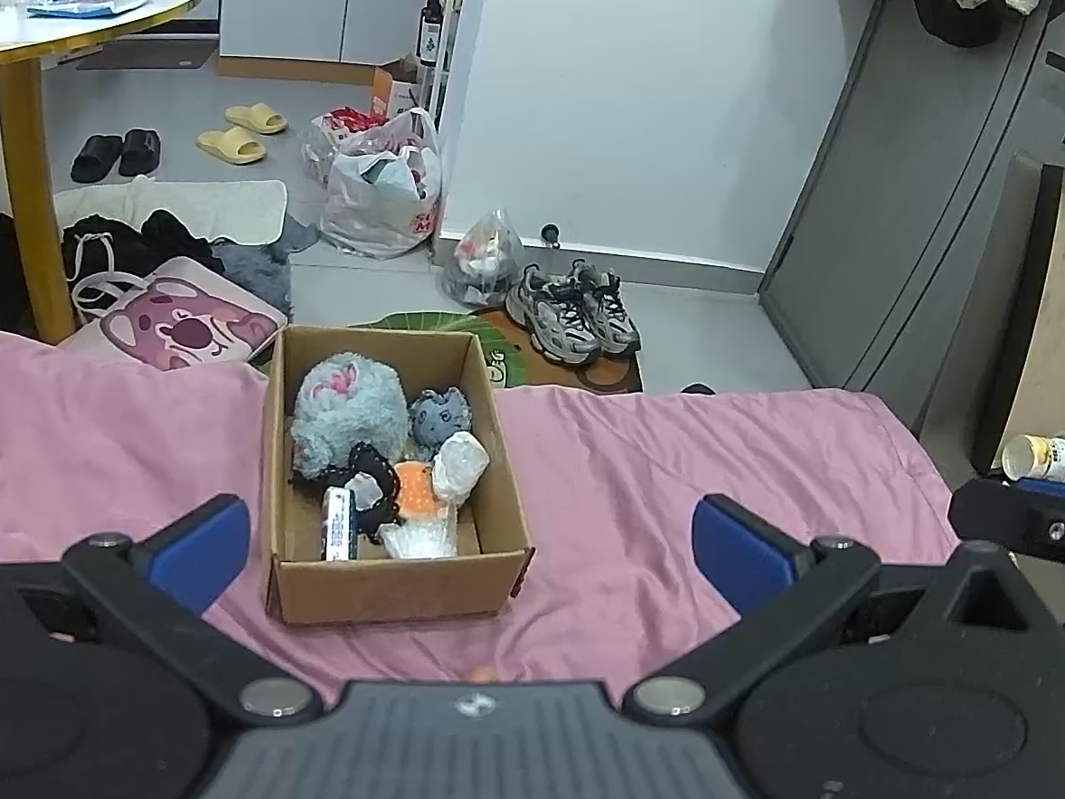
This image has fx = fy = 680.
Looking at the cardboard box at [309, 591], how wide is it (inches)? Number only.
6.5
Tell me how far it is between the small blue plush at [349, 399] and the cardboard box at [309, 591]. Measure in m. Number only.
0.153
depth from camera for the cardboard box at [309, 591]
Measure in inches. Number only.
14.7
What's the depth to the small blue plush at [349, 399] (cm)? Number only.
48.4
